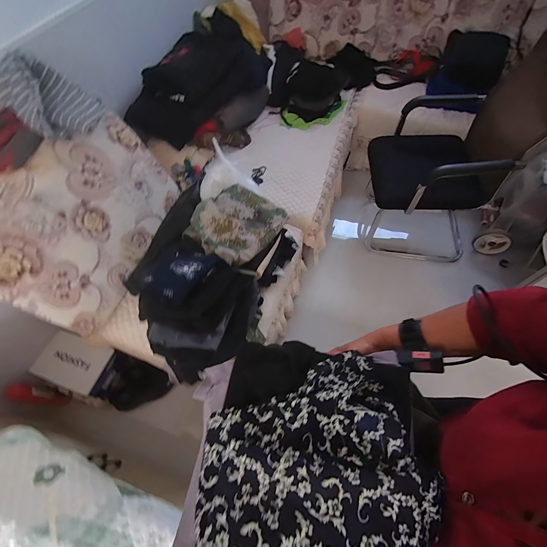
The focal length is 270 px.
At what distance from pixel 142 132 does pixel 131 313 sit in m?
0.822

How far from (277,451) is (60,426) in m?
1.247

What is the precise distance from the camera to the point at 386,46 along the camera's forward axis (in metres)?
1.577

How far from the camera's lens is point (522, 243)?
128.2 cm

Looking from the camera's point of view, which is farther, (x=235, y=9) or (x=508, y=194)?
(x=235, y=9)

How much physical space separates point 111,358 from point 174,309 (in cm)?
67.6

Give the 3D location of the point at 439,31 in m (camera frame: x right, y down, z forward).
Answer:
(0.847, -1.224, 1.414)

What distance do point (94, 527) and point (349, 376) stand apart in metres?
0.618

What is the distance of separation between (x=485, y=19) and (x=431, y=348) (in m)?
1.734

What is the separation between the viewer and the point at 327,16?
160.2 centimetres

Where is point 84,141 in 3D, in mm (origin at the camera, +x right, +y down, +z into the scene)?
(-604, -418, 895)

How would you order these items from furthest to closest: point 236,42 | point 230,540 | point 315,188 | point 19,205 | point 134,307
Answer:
point 236,42 > point 315,188 > point 134,307 > point 19,205 > point 230,540

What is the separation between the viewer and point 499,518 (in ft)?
0.643

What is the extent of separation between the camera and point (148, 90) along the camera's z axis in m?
1.223

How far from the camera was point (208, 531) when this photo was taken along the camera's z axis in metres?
0.247

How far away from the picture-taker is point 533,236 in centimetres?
124.9

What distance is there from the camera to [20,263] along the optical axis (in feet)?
2.521

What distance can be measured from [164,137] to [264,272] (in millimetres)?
865

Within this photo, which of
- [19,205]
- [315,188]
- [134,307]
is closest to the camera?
[19,205]

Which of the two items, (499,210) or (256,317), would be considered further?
(499,210)

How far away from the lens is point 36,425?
1029mm

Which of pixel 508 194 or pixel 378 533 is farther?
pixel 508 194

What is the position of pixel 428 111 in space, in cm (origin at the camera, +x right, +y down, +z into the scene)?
(78.7, -81.3, 139.1)
